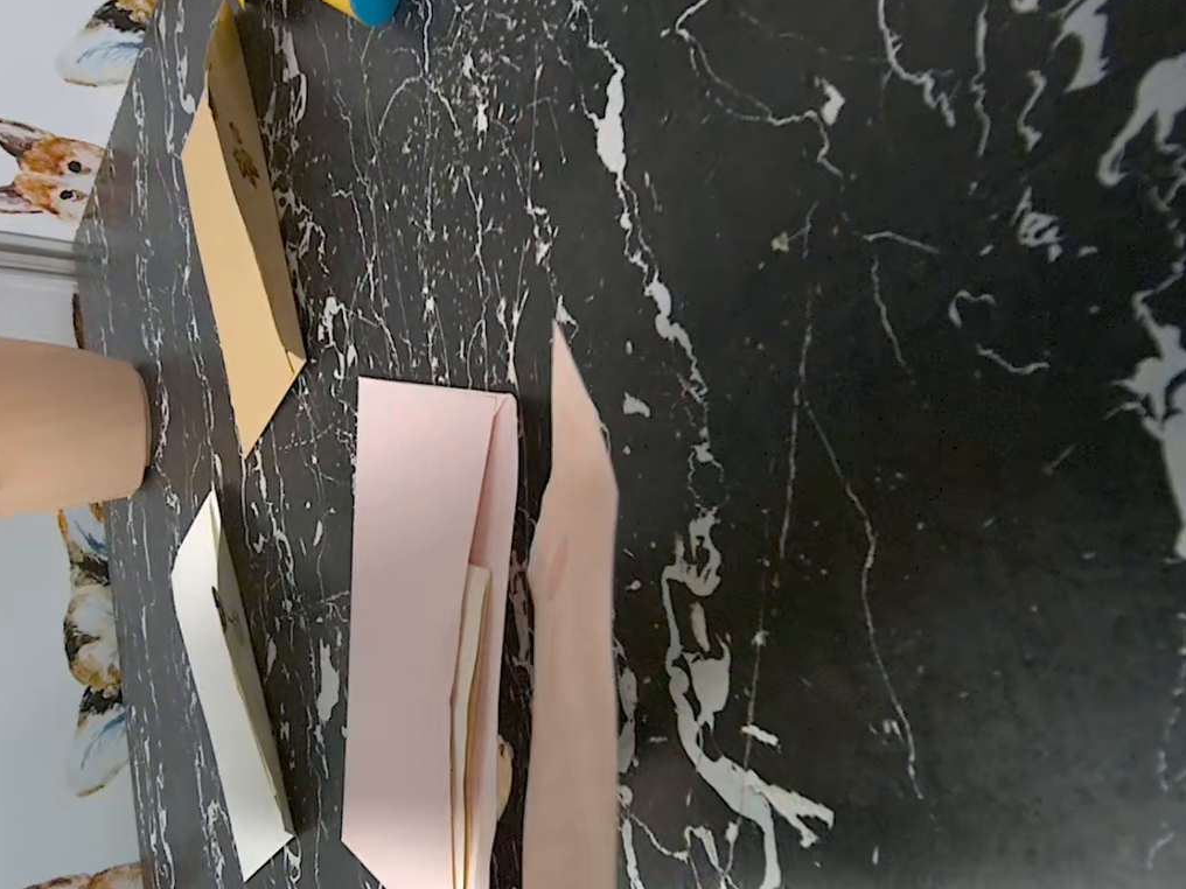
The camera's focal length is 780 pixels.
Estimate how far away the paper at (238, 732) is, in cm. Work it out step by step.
Real span ≈ 21.5 cm
Opposite edges: (190, 527), (268, 859)
Apparent span = √((268 − 190)² + (859 − 527)²) = 341 px
Depth = focal length × real span / apparent span = 780 × 21.5 / 341 = 49.2 cm
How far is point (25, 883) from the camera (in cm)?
74.2
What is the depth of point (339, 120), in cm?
37.0
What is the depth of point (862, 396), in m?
0.182
